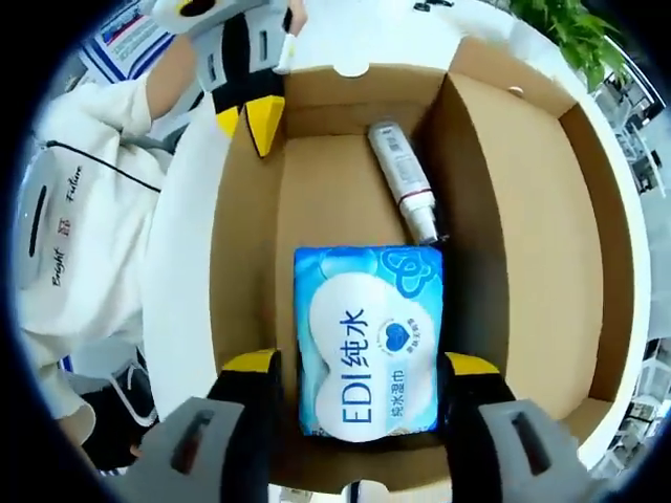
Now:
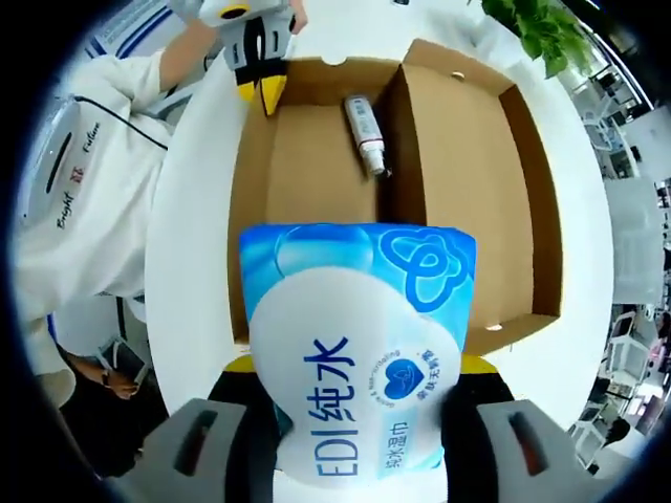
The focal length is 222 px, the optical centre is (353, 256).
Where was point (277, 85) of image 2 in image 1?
[270, 111]
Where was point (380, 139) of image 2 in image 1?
[427, 190]
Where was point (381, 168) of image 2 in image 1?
[433, 235]
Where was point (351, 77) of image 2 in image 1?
[378, 94]
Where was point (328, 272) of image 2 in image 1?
moved
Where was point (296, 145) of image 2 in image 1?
[308, 197]
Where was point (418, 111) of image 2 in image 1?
[489, 150]
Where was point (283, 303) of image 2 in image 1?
moved
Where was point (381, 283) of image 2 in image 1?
moved
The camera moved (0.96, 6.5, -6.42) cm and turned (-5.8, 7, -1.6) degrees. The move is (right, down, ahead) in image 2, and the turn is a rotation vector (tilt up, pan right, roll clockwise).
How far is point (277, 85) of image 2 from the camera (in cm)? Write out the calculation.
In image 1: (270, 111)
Lens distortion: too large to triangulate
Estimated depth ≈ 16.7 cm
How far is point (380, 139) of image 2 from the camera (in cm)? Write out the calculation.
In image 1: (427, 190)
Lens distortion: too large to triangulate
Estimated depth ≈ 22.7 cm
